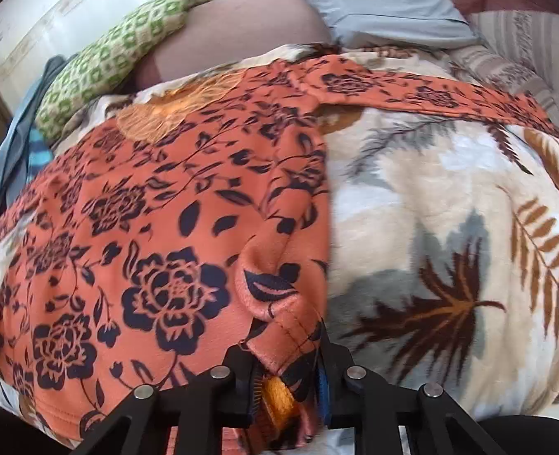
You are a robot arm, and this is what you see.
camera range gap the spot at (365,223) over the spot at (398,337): 1.0 inches.
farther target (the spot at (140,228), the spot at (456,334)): The spot at (140,228).
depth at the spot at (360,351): 4.6 inches.
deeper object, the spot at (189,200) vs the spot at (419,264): The spot at (189,200).
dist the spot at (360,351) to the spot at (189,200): 6.7 inches.
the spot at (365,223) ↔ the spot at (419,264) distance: 1.8 inches.
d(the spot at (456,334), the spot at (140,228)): 10.0 inches.
